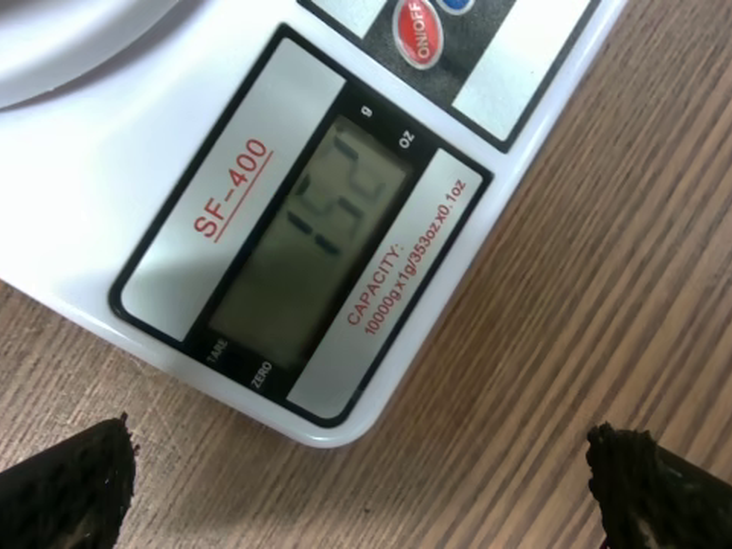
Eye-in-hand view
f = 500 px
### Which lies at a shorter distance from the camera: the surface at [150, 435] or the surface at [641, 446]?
surface at [641, 446]

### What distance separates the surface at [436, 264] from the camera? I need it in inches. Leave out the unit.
4.3

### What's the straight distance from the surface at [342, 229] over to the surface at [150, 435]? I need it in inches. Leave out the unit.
2.8

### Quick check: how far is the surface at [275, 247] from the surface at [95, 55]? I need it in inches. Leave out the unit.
1.9

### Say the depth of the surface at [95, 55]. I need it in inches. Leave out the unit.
3.5

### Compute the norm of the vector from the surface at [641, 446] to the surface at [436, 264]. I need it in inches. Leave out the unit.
2.0

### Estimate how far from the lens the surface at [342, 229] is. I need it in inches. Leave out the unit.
4.2

